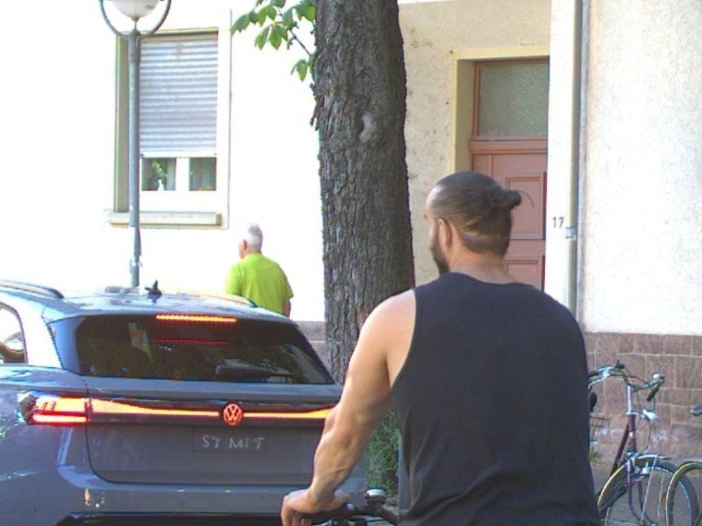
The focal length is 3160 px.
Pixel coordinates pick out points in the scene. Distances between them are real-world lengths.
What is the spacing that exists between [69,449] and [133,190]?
13.8m

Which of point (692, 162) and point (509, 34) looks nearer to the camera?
point (692, 162)

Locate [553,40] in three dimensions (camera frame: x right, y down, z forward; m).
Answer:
(1.58, -1.73, 24.73)

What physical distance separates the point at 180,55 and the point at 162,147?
12.4ft

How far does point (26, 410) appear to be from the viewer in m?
14.2

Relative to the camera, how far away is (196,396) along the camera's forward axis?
13.9 metres

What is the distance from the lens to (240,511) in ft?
45.6

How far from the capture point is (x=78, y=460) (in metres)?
13.8

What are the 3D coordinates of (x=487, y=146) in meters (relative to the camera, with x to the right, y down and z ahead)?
(1.10, -0.93, 25.51)

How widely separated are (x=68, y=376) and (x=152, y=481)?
635mm

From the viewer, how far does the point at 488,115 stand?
2551 centimetres

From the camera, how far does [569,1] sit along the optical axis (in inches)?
951

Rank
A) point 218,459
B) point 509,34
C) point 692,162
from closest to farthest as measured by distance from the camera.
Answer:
point 218,459 < point 692,162 < point 509,34

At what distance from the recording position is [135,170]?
27.6 metres

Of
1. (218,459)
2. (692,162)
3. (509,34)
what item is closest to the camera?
(218,459)

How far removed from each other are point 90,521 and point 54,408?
523mm

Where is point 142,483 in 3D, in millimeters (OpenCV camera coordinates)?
(-907, 955, 13846)

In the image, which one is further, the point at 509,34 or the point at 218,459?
the point at 509,34

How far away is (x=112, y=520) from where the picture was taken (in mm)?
13619

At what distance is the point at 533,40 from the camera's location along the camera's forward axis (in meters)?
24.9

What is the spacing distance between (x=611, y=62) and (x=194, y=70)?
16.4 ft

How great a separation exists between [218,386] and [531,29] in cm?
1123

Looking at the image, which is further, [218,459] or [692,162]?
[692,162]
